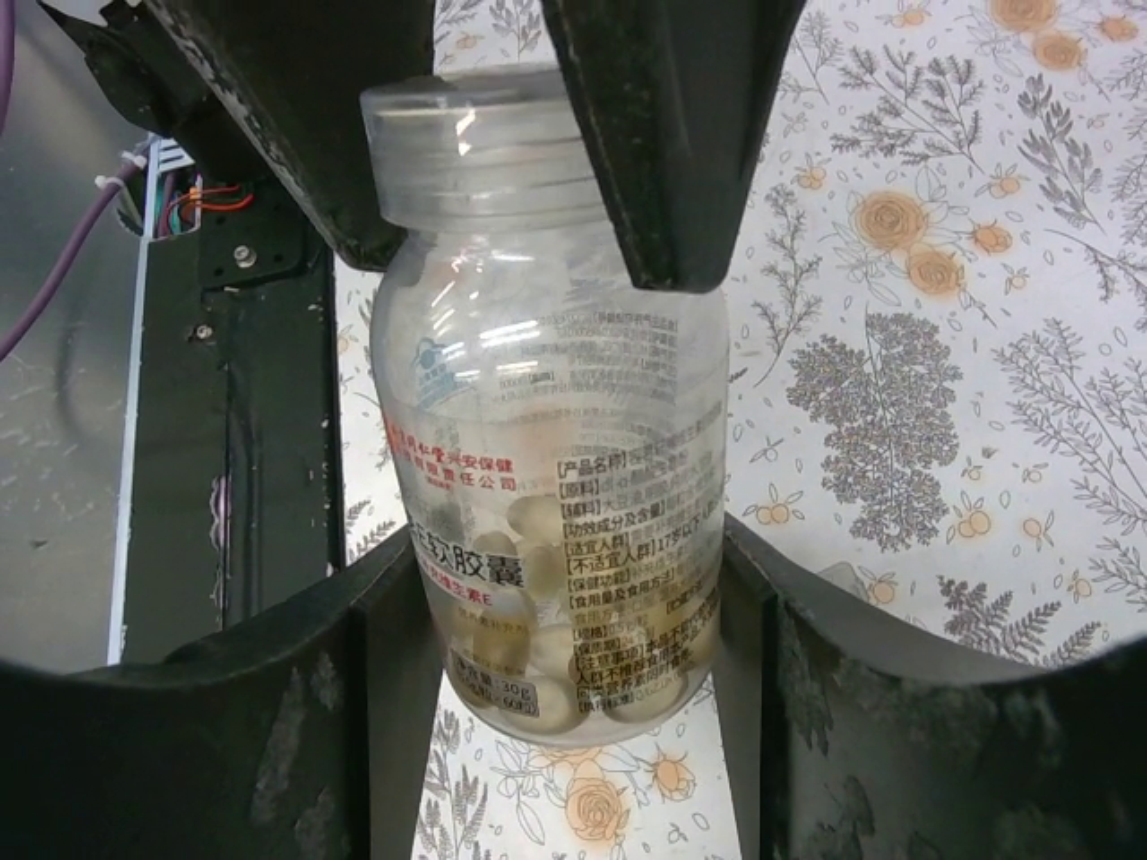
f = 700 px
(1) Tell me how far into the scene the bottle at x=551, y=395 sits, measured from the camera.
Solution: About 8.3 centimetres from the camera.
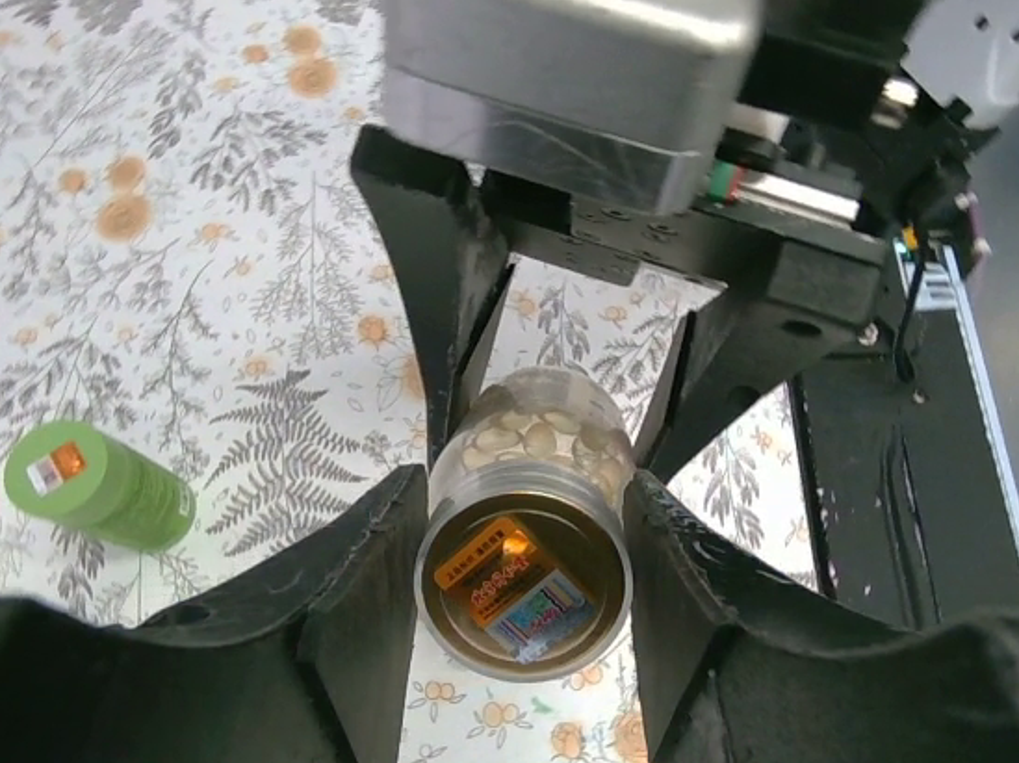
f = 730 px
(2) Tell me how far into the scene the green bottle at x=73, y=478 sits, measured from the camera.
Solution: About 34.7 centimetres from the camera.
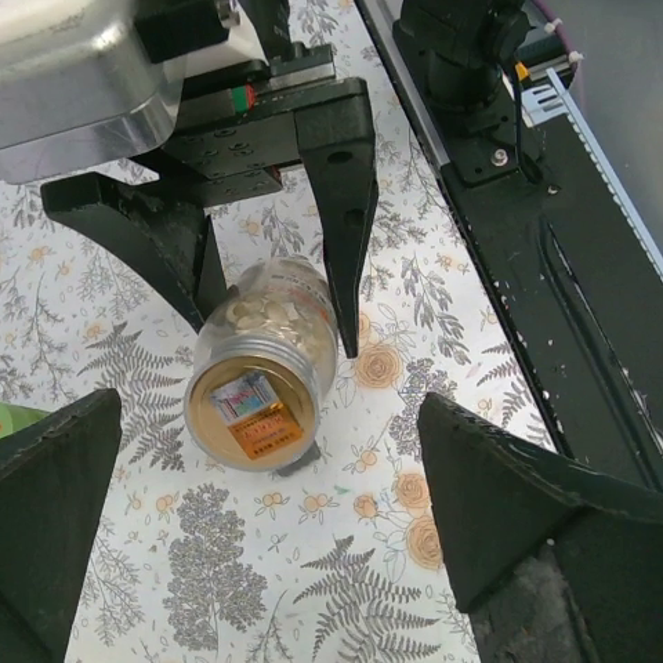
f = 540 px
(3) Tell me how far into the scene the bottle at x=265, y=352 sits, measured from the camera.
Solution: About 15.2 centimetres from the camera.
